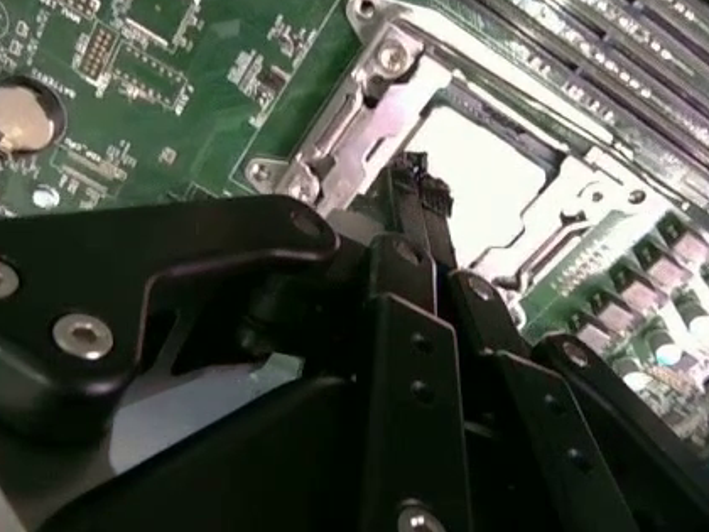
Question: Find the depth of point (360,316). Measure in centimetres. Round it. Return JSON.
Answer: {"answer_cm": 10}

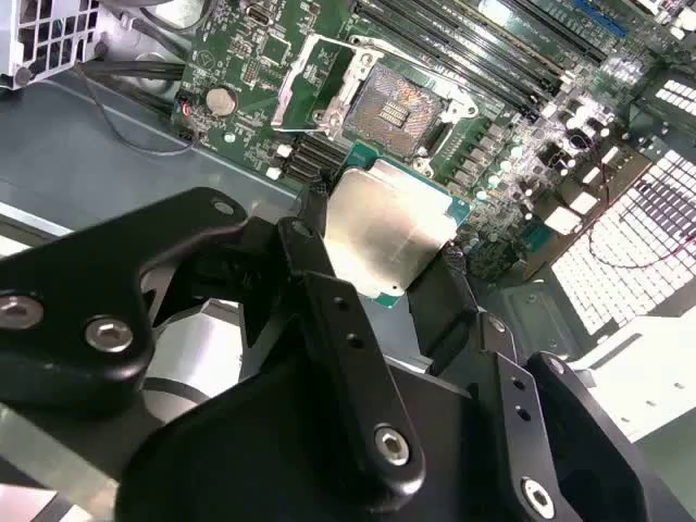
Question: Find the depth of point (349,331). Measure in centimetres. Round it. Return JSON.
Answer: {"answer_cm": 8}

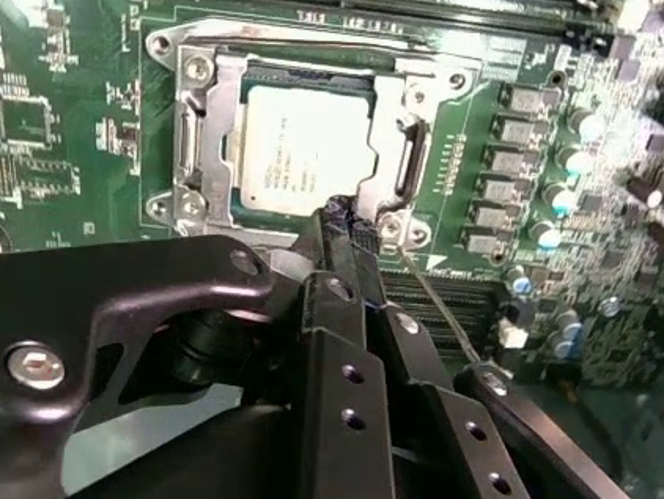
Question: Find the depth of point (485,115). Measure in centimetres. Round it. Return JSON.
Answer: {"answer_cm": 21}

